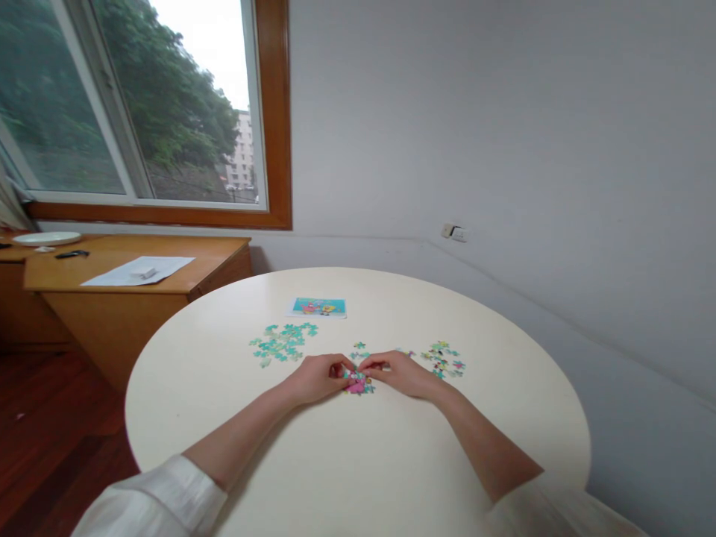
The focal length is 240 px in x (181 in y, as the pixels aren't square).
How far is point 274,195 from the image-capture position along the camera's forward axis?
130.8 cm

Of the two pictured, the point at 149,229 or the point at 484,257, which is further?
the point at 149,229

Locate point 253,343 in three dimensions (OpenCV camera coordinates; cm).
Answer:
(-20.1, 19.2, 43.4)

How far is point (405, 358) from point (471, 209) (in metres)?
1.112

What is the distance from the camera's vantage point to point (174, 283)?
2.243 ft

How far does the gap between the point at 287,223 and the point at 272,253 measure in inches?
10.63

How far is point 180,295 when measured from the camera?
0.673m

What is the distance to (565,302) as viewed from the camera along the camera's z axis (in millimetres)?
767

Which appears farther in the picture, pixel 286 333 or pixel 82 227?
pixel 82 227

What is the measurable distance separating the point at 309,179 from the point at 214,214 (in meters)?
0.618

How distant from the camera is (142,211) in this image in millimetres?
1236

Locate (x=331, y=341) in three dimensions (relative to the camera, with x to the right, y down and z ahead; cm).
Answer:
(-5.5, 19.4, 47.1)

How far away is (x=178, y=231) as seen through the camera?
4.274 feet

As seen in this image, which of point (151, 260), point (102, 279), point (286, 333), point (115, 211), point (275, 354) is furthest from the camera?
point (115, 211)

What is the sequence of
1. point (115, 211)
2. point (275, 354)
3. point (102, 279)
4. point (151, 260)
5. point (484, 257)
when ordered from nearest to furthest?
point (275, 354)
point (102, 279)
point (151, 260)
point (484, 257)
point (115, 211)

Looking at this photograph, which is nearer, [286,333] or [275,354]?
[275,354]

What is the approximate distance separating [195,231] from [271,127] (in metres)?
0.846

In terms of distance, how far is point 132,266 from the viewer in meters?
0.743

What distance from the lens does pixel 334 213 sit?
4.560 ft

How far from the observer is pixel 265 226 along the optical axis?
4.549 ft

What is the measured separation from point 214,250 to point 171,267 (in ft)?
0.940

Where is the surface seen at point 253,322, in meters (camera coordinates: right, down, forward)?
(-0.231, 0.157, 0.497)

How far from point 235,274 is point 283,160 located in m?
0.822
